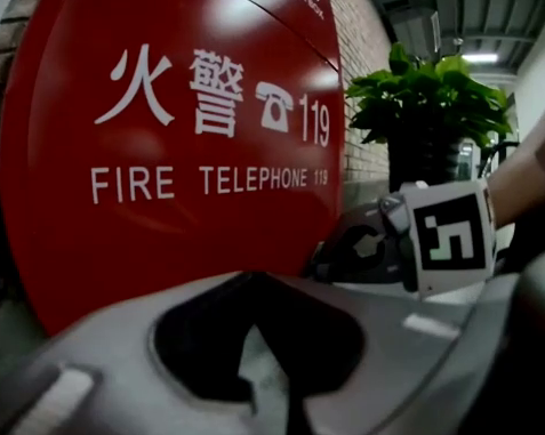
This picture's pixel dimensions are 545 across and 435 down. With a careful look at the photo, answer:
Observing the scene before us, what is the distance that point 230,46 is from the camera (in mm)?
83

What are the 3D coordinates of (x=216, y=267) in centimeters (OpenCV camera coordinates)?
(-4.1, 3.9, 12.4)

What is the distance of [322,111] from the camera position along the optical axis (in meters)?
0.183

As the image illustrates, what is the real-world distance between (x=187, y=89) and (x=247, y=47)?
6.7 centimetres

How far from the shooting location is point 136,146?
2.61 inches

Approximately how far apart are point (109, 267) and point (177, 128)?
88 millimetres

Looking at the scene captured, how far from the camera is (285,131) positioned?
143 mm

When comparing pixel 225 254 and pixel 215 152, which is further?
pixel 225 254

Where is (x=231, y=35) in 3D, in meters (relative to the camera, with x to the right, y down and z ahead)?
(-0.025, -0.130, 0.081)

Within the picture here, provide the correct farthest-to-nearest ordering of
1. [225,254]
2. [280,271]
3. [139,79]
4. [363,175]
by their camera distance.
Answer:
1. [363,175]
2. [280,271]
3. [225,254]
4. [139,79]

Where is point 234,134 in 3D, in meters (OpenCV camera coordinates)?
(-0.025, -0.057, 0.108)

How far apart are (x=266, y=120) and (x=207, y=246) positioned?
0.107 m

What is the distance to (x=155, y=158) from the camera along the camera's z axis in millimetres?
76

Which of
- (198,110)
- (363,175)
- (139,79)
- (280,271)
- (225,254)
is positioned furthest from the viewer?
(363,175)

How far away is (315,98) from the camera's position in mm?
168

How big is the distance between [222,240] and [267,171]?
6.6 centimetres

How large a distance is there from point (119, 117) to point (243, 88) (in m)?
0.086

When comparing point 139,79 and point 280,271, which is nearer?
point 139,79

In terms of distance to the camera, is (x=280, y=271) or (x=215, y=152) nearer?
(x=215, y=152)

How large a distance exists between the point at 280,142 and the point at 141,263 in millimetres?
139

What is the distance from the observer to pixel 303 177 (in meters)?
0.178

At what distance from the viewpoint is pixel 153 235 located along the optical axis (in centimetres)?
8.5

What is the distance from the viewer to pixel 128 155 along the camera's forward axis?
6.5 cm
